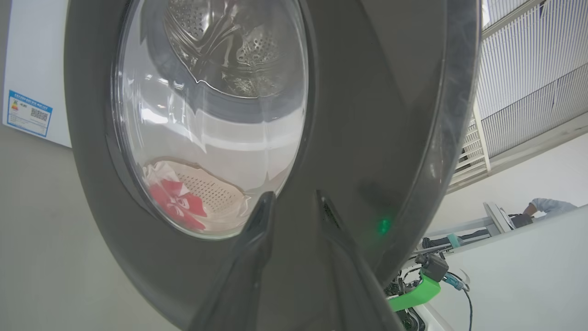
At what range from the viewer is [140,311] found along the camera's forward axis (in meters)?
0.515

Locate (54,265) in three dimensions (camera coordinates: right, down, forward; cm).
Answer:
(-51.3, 18.6, 44.3)

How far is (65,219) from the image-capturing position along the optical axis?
19.74 inches

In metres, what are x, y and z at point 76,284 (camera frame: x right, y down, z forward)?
(-0.475, 0.229, 0.454)

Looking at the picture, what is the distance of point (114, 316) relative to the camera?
1.555 ft

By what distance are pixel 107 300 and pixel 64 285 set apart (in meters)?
0.090

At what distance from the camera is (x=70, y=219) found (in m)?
0.509

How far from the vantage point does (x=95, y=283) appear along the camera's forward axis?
0.481m

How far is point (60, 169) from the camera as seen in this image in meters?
0.468

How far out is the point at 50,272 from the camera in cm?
43.3

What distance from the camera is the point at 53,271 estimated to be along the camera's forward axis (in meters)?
0.436

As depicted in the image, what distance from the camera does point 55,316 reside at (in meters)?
0.403

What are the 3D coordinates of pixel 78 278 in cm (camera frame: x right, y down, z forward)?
(-47.8, 21.9, 46.3)
